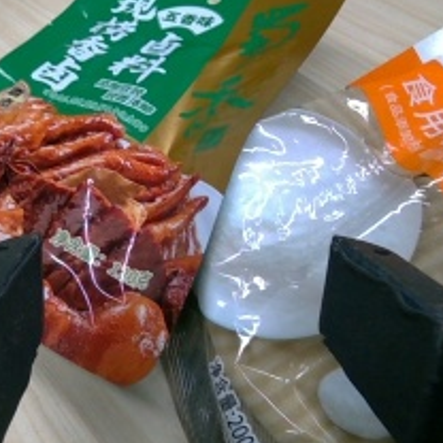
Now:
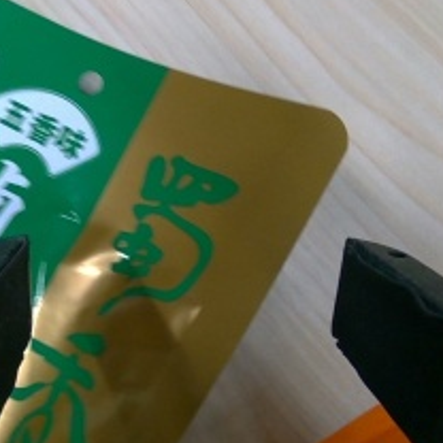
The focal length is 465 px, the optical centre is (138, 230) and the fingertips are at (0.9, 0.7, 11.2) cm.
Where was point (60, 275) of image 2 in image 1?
[208, 66]
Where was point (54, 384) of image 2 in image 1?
[209, 107]
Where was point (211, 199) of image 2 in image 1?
[295, 12]
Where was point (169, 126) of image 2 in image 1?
[263, 2]
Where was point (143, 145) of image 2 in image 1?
[249, 13]
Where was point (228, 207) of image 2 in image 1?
[305, 11]
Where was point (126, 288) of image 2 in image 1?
[250, 58]
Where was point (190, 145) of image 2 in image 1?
[277, 3]
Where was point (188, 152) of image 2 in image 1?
[276, 5]
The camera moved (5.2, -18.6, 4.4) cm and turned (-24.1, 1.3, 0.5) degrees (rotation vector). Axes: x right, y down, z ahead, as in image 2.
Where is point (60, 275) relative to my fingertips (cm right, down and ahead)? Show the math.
Match in image 1: (208, 66)
Lens distortion: small
Corrected for the turn = (208, 66) rotated by (24.1, -1.3, -0.5) degrees = (214, -211)
Parallax in y = -211 - 275 = -486 px
Pixels from centre = -211 - 230 = -441 px
Depth = (focal length * move down - pixels from centre * move ahead) / parallax = (465 * (-18.6) - (-441) * 4.4) / (-486) = (-8649 - (-1940.4)) / (-486) = -6708.6 / (-486) = 13.8 cm
Right of the camera = (x - centre x) * depth / focal length = (60 - 138) * 13.8 / 465 = -2.3 cm
Down from the camera = (y - centre y) * depth / focal length = (275 - 230) * 13.8 / 465 = 1.3 cm
Offset = (right, down, depth) - fingertips = (-2.3, 1.3, 13.8) - (0.9, 0.7, 11.2) = (-3.2, 0.6, 2.6) cm
Would closing now pinch that exact spot? no
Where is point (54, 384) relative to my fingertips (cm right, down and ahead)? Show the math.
Match in image 1: (209, 107)
Lens distortion: small
Corrected for the turn = (209, 107) rotated by (24.1, -1.3, -0.5) degrees = (212, -145)
Parallax in y = -145 - 384 = -529 px
Pixels from centre = -145 - 230 = -375 px
Depth = (focal length * move down - pixels from centre * move ahead) / parallax = (465 * (-18.6) - (-375) * 4.4) / (-529) = (-8649 - (-1650)) / (-529) = -6999 / (-529) = 13.2 cm
Right of the camera = (x - centre x) * depth / focal length = (54 - 138) * 13.2 / 465 = -2.4 cm
Down from the camera = (y - centre y) * depth / focal length = (384 - 230) * 13.2 / 465 = 4.4 cm
Offset = (right, down, depth) - fingertips = (-2.4, 4.4, 13.2) - (0.9, 0.7, 11.2) = (-3.3, 3.7, 2.0) cm
Would closing now pinch that exact spot? no
